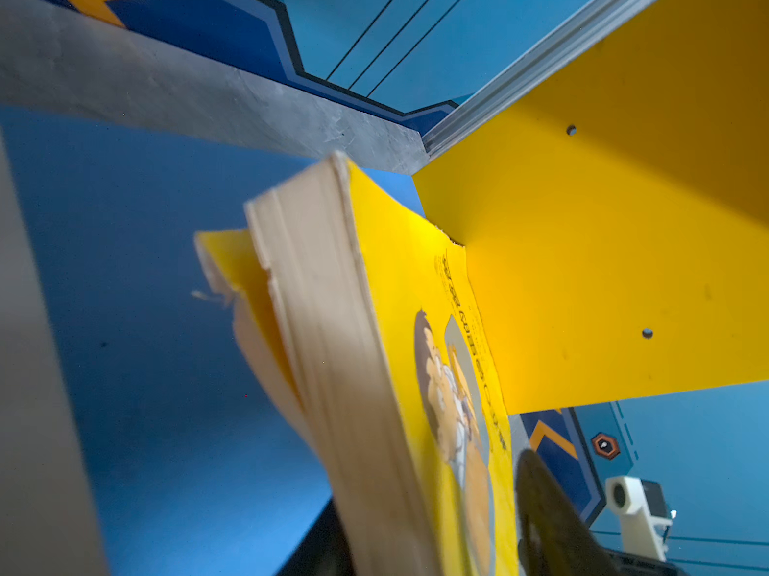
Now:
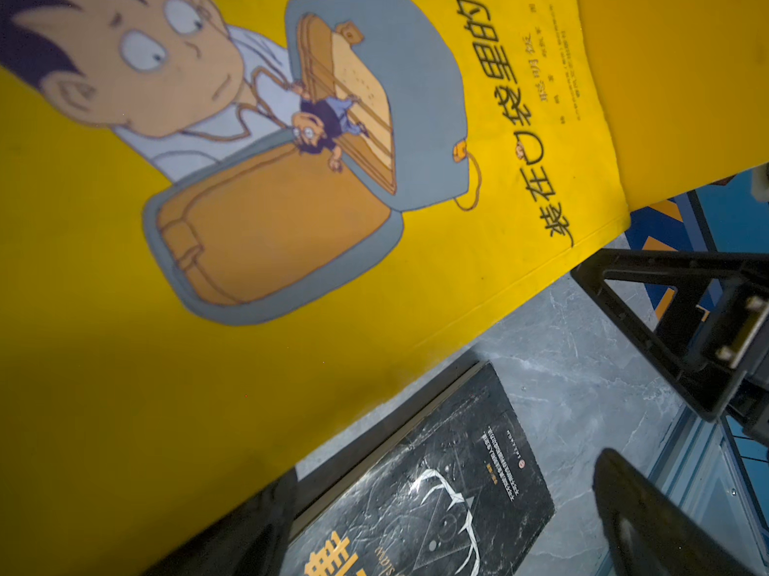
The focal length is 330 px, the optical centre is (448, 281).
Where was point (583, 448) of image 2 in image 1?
out of view
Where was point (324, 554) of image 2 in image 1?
out of view
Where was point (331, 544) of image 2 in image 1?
out of view
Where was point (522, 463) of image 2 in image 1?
out of view
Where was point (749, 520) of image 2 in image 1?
out of view
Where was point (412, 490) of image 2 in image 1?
out of view
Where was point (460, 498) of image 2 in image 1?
out of view
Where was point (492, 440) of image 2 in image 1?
out of view
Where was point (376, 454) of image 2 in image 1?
out of view
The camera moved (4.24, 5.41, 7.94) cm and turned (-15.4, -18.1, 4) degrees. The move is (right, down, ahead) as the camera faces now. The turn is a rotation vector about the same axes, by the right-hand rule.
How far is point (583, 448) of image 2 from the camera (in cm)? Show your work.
Same point in image 1: out of view, so can't triangulate
Estimated depth ~ 35.4 cm
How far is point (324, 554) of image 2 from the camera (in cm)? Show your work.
Same point in image 1: out of view, so can't triangulate
Estimated depth ~ 19.2 cm
